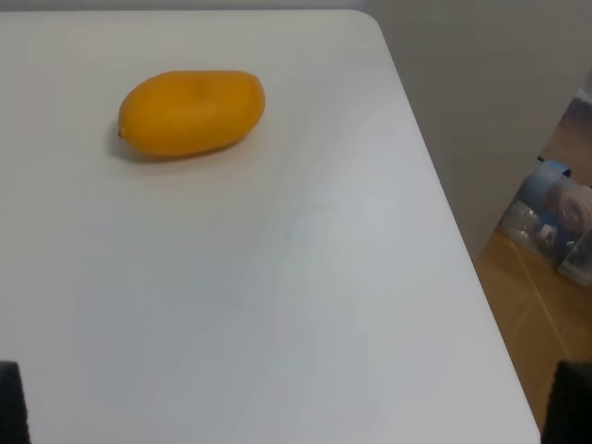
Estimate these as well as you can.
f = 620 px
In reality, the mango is 6.9 cm wide.
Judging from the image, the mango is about 11.1 cm long.
